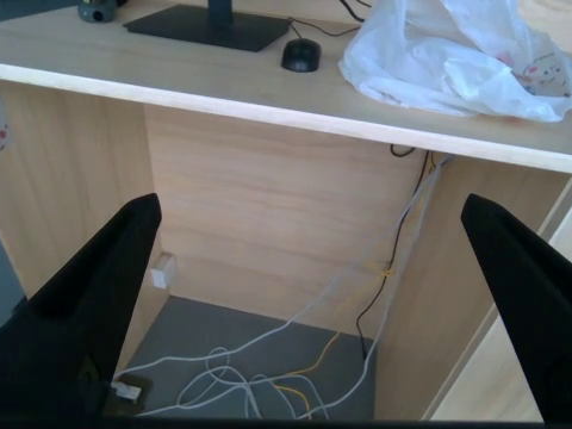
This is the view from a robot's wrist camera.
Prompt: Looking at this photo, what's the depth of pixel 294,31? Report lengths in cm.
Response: That's 69 cm.

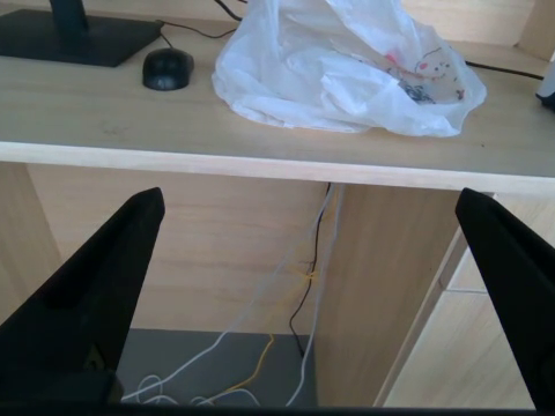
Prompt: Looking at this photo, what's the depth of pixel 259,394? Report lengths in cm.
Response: That's 106 cm.

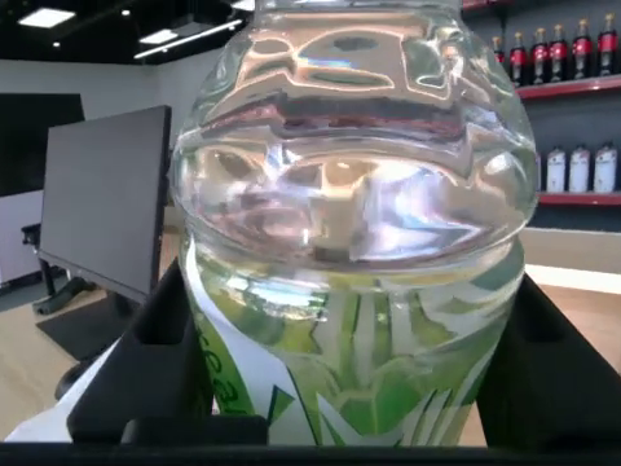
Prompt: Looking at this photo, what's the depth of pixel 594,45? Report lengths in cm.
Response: That's 164 cm.

